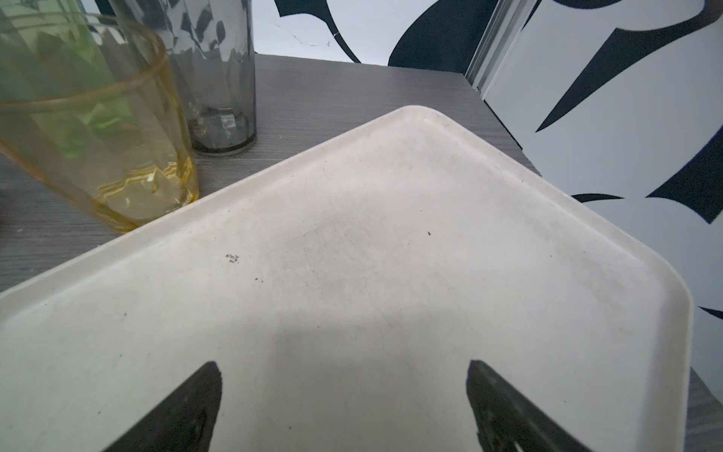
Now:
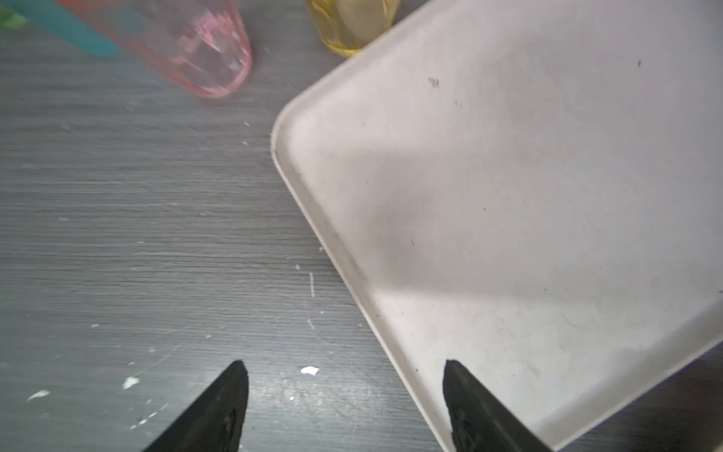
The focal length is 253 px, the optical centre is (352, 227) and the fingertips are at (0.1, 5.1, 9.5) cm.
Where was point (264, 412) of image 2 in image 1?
out of view
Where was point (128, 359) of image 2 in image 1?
out of view
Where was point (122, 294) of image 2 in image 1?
out of view
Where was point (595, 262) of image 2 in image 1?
out of view
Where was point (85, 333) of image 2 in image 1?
out of view
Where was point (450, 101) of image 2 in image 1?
[250, 277]
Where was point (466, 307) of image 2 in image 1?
out of view
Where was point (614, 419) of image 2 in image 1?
out of view
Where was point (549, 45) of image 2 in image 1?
[351, 221]
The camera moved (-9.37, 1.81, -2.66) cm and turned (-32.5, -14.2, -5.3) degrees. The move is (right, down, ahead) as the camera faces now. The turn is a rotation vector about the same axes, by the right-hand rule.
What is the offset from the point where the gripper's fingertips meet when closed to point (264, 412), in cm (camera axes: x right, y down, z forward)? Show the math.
In image 1: out of view, so can't triangulate
Depth by eye ≈ 18.0 cm
Right of the camera ≈ -6.2 cm
Down from the camera ≈ 12.3 cm
Offset = (right, down, depth) - fingertips = (-6.2, 12.3, 18.0) - (0.1, 5.1, 9.5) = (-6.3, 7.2, 8.5) cm
Between the fingers? no
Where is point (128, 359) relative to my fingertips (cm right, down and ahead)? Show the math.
In image 1: out of view, so can't triangulate
Depth by eye ≈ 18.9 cm
Right of the camera ≈ -16.7 cm
Down from the camera ≈ 9.2 cm
Offset = (right, down, depth) - fingertips = (-16.7, 9.2, 18.9) - (0.1, 5.1, 9.5) = (-16.8, 4.1, 9.4) cm
Between the fingers? no
